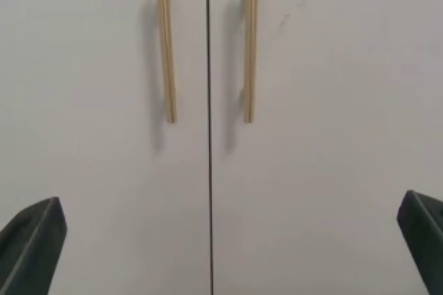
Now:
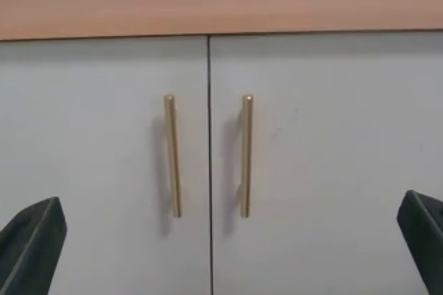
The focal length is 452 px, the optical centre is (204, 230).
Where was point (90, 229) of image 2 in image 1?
[75, 143]
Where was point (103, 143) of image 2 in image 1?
[87, 33]
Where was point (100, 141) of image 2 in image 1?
[84, 31]
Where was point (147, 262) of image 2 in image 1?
[139, 185]
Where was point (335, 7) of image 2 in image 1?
out of view
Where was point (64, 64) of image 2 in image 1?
out of view
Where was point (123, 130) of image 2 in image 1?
[111, 17]
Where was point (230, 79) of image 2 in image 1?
out of view
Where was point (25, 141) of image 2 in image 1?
[0, 32]
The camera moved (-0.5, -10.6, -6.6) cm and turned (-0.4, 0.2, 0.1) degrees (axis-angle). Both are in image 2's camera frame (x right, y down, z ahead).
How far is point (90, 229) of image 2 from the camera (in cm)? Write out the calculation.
Same point in image 1: (75, 143)
Lens distortion: small
Corrected for the turn = (75, 143) rotated by (0.4, -0.2, -0.1) degrees = (73, 140)
Parallax in y = 140 − 229 = -89 px
Pixels from centre = 140 − 230 = -90 px
Depth = (focal length × move down − pixels from centre × move ahead) ÷ parallax = (452 × (-10.6) − (-90) × (-6.6)) ÷ (-89) = (-4791.2 − 594) ÷ (-89) = -5385.2 ÷ (-89) = 60.5 cm
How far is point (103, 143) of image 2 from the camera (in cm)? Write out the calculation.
Same point in image 1: (87, 33)
Lens distortion: small
Corrected for the turn = (87, 33) rotated by (0.4, -0.2, -0.1) degrees = (85, 29)
Parallax in y = 29 − 143 = -114 px
Pixels from centre = 29 − 230 = -201 px
Depth = (focal length × move down − pixels from centre × move ahead) ÷ parallax = (452 × (-10.6) − (-201) × (-6.6)) ÷ (-114) = (-4791.2 − 1326.6) ÷ (-114) = -6117.8 ÷ (-114) = 53.7 cm
